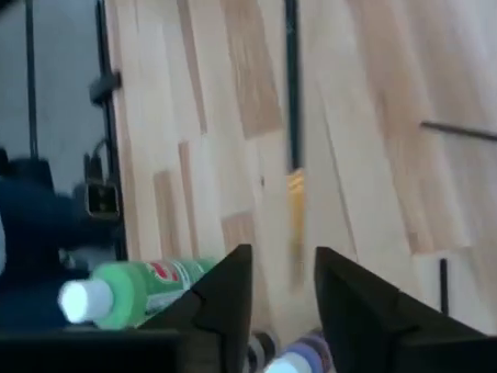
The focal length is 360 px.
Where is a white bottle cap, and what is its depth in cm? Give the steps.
Pixel: (87, 296)
Endpoints: (84, 280), (88, 321)
Span in the image = sqrt((88 - 84)**2 + (321 - 280)**2) = 41 px
True span ~ 2.7 cm
Distance = focal length * true span / span in the image = 360 * 2.7 / 41 = 23.7 cm
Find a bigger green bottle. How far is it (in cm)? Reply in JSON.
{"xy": [131, 290], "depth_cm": 25.8}
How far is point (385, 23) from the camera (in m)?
0.327
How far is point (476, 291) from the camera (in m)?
0.271
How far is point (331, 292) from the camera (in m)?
0.088
